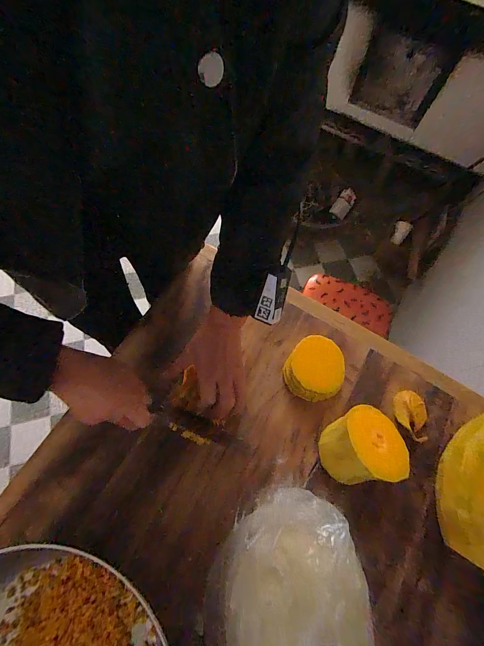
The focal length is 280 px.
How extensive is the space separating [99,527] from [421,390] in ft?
1.64

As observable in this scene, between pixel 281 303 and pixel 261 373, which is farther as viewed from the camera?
pixel 261 373

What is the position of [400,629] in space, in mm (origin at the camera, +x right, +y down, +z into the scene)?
(193, 372, 342)

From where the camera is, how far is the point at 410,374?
0.45 meters

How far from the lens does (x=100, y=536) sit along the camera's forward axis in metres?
0.36

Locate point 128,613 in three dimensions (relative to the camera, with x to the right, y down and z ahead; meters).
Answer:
(-0.131, 0.337, 0.326)

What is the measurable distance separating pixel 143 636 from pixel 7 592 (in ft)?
0.56

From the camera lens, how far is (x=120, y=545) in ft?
1.17

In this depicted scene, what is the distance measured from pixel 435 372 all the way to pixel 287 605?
38.2 cm

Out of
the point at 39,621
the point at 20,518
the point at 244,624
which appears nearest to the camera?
the point at 244,624

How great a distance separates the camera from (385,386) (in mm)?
449

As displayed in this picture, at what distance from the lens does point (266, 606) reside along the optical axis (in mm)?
284

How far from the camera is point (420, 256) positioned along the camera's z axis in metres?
0.44

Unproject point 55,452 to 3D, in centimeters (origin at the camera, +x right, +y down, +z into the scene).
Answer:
(-26.2, 18.3, 39.6)

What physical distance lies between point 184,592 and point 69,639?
123 mm

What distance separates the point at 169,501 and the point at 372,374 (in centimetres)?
35.3

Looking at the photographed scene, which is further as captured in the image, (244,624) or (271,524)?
(271,524)

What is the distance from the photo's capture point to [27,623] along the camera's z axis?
0.33m

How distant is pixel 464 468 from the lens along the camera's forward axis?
0.34m

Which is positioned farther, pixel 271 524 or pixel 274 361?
pixel 274 361

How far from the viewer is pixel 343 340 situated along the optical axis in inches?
18.35

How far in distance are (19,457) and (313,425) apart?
1.20m

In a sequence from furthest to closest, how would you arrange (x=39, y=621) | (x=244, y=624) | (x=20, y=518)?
1. (x=20, y=518)
2. (x=39, y=621)
3. (x=244, y=624)
